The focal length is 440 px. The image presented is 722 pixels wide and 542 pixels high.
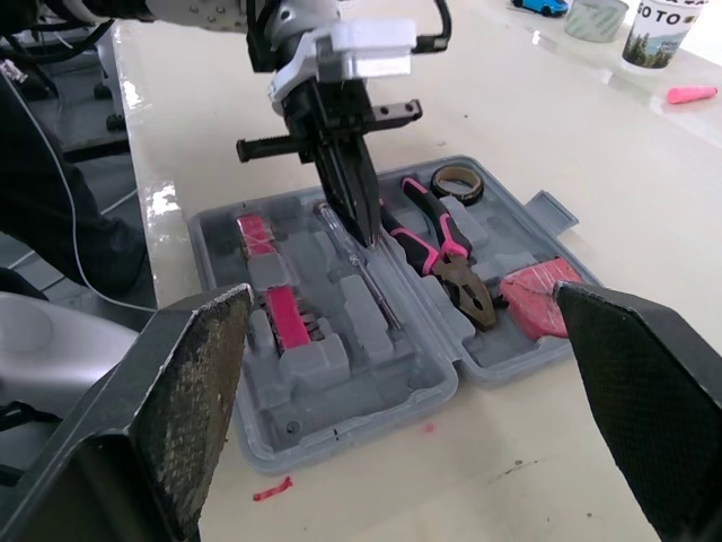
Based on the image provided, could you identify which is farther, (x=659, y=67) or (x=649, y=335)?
(x=659, y=67)

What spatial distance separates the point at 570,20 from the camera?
0.65 metres

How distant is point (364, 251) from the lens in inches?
12.08

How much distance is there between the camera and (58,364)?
38.5 centimetres

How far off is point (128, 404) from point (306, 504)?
0.570ft

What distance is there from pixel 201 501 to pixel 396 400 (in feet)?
0.58

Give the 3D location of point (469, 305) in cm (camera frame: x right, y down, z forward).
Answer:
(6.8, 2.1, 27.9)

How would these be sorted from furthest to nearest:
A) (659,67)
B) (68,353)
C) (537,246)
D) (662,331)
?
(659,67), (68,353), (537,246), (662,331)

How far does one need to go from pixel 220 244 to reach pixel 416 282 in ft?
0.47

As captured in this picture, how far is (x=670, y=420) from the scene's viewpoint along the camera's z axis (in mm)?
65

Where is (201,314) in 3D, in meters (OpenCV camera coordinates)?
(-0.027, 0.007, 0.074)

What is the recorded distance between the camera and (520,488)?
0.22m

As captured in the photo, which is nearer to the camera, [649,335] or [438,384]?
[649,335]

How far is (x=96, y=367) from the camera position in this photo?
1.314ft

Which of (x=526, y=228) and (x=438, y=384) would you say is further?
(x=526, y=228)

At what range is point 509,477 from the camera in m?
0.22

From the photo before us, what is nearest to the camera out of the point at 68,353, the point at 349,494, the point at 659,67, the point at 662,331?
the point at 662,331

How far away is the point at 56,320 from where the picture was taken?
40.7cm

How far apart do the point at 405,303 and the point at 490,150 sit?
24.1 cm

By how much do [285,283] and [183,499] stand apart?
0.720ft

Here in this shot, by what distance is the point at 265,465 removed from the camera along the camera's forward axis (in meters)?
0.21

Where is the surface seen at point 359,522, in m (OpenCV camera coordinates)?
(-0.001, 0.115, 0.202)
